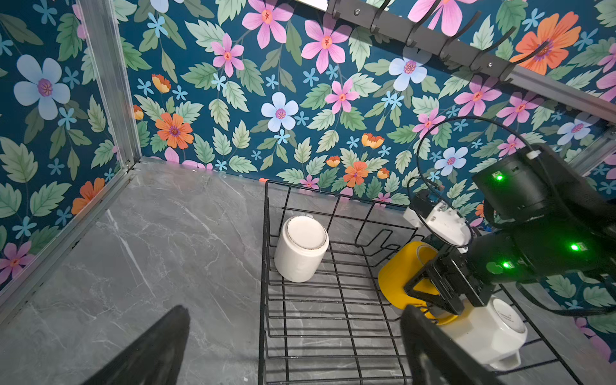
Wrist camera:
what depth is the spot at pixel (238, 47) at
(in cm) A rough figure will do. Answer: 44cm
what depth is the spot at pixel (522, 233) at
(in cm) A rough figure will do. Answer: 23cm
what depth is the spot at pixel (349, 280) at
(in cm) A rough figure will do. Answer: 44cm
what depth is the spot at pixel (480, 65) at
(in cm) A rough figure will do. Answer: 43cm
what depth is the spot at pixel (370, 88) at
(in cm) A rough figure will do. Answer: 49cm
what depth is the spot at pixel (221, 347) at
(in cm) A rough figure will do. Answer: 30cm
